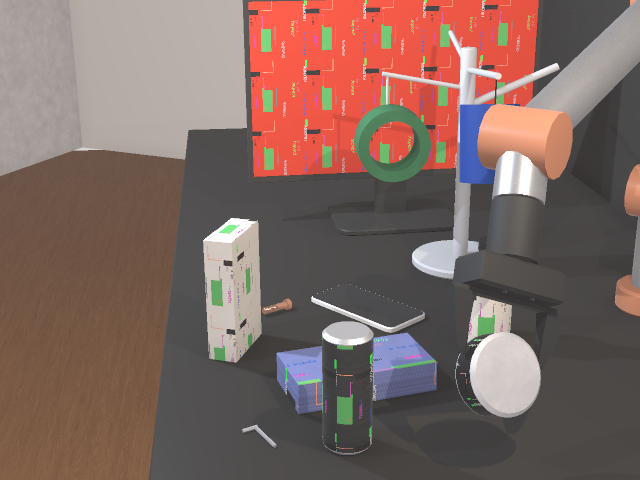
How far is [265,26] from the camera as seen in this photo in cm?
161.0

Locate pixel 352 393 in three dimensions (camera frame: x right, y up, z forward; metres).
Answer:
(0.033, -0.157, 0.980)

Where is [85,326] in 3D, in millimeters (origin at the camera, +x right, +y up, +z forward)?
(-800, -295, 3263)

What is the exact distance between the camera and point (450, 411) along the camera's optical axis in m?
1.09

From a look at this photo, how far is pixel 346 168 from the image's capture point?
1.71 meters

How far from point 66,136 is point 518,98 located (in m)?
4.24

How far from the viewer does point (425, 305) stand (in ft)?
4.53

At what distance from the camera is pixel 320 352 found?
1153mm

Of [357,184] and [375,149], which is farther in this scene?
[357,184]

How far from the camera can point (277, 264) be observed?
1542 millimetres

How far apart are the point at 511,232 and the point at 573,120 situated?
158 mm

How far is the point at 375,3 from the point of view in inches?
63.87

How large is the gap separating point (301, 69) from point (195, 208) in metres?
0.36

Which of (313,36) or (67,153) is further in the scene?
(67,153)

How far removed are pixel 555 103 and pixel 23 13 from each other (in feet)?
14.97

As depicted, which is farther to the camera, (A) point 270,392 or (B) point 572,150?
(B) point 572,150

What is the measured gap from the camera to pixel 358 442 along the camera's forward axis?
1.00 m
